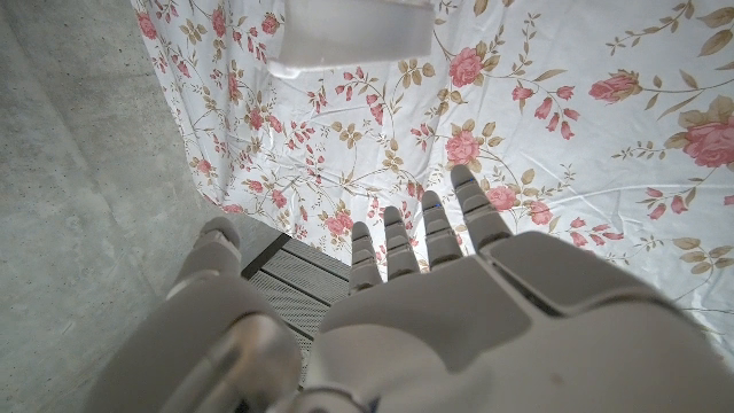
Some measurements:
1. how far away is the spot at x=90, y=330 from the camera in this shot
88 cm
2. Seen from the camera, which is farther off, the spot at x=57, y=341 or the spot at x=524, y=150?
The spot at x=57, y=341
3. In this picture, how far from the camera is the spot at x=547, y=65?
35 cm
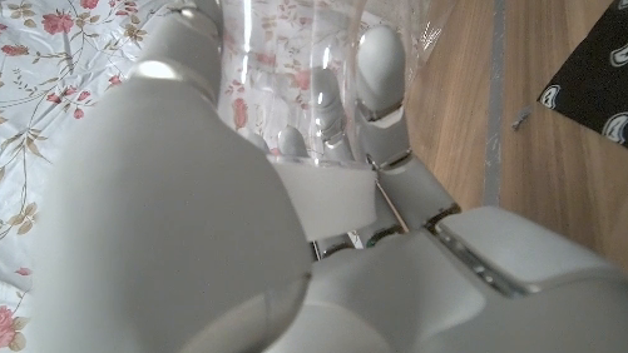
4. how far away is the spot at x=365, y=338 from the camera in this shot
5 cm
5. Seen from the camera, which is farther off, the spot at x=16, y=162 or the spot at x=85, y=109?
The spot at x=85, y=109
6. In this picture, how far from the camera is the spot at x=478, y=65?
37 cm
